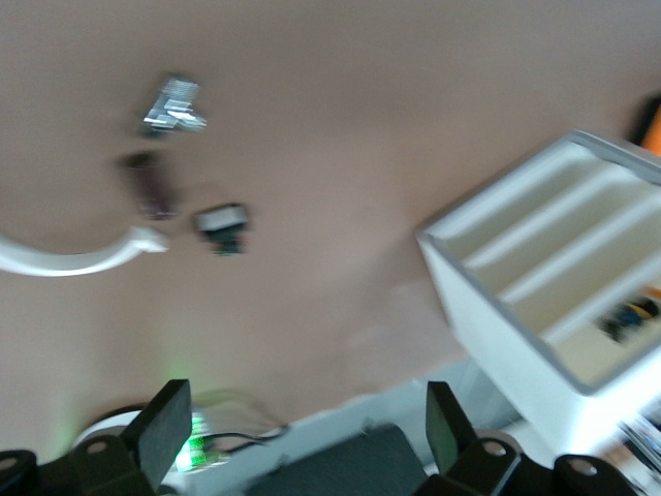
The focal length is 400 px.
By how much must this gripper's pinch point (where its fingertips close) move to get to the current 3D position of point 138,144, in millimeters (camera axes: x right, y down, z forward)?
(-166, -160, 195)

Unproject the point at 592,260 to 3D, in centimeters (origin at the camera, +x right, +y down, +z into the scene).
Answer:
(31.1, 1.0, 47.7)

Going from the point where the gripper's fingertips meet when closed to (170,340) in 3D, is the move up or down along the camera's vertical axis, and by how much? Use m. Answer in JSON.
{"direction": "down", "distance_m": 0.054}

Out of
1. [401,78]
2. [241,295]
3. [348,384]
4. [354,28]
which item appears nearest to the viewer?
[354,28]

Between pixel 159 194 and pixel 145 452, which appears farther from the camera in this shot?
pixel 159 194

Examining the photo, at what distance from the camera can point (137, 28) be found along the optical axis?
0.306 m

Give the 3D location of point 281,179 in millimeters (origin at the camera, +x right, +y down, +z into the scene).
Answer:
(-58, -81, 441)

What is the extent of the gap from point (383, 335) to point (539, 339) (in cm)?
32.9

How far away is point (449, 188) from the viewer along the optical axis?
1.825ft

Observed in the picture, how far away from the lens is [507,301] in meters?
0.477

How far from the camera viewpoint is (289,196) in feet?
1.507

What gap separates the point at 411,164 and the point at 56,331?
0.460 meters

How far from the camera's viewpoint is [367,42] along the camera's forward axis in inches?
15.08

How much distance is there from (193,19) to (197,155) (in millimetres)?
118

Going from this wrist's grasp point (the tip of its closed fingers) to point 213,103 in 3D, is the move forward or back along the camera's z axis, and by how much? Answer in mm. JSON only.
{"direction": "forward", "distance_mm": 198}

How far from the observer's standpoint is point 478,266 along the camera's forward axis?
0.520 metres

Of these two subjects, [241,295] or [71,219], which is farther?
[241,295]

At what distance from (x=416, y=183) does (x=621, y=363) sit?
11.70 inches

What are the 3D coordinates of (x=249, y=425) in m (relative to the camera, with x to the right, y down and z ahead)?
(-0.157, 0.322, 0.744)

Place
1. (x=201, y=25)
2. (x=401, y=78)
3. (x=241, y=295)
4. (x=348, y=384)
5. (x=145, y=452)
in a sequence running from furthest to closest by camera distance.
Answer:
(x=348, y=384) → (x=241, y=295) → (x=401, y=78) → (x=201, y=25) → (x=145, y=452)

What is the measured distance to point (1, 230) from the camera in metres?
0.359

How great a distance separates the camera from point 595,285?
0.459m

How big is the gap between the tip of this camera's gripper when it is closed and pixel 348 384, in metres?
0.666

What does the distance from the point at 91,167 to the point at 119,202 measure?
0.041 metres

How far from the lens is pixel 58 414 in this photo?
1.747 feet

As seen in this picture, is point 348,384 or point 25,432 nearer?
point 25,432

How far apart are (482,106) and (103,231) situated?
452 mm
